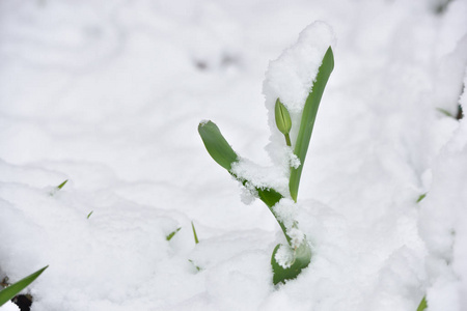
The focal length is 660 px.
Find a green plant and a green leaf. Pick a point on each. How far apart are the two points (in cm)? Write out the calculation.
Green plant: at (294, 181), depth ≈ 41.9 cm
Green leaf: at (309, 119), depth ≈ 41.5 cm
Difference across the image ≈ 4.0 cm
Depth difference = 41.9 − 41.5 = 0.4 cm
Straight-line distance = √(difference across the image² + depth difference²) = √(4.0² + 0.4²) = 4.0 cm
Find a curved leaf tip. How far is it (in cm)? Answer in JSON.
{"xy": [217, 144], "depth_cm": 40.5}
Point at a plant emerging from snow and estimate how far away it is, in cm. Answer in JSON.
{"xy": [292, 147], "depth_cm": 42.2}
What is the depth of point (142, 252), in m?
0.518
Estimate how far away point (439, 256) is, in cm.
37.1
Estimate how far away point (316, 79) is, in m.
0.417
